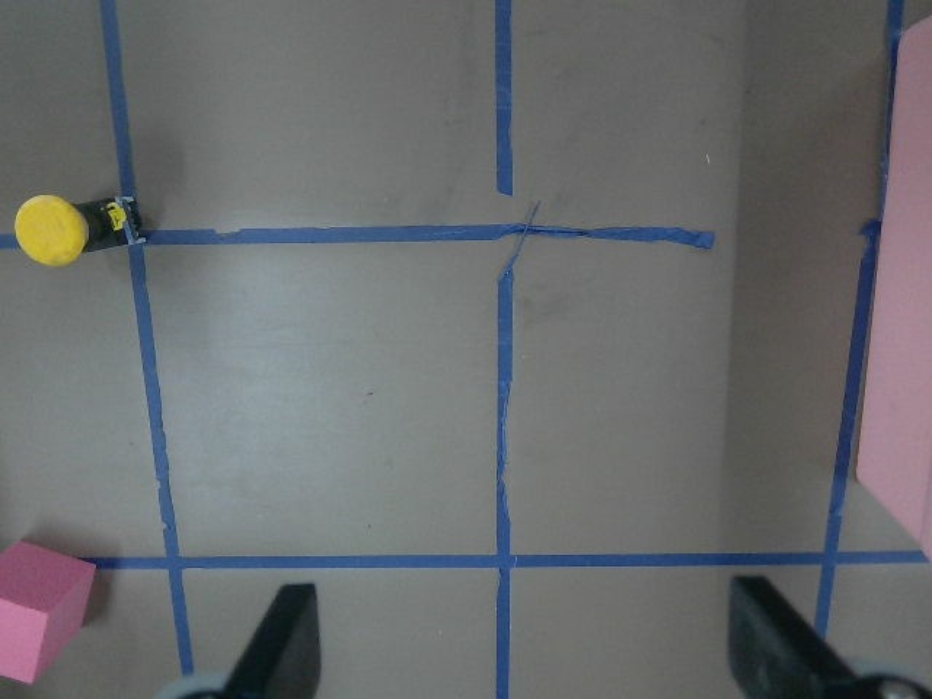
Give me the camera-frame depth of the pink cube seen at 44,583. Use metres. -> 0.463 metres.
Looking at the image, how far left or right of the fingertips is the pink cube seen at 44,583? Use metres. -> Left by 0.307 metres.
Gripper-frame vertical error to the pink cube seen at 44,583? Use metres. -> Down by 0.132 metres.
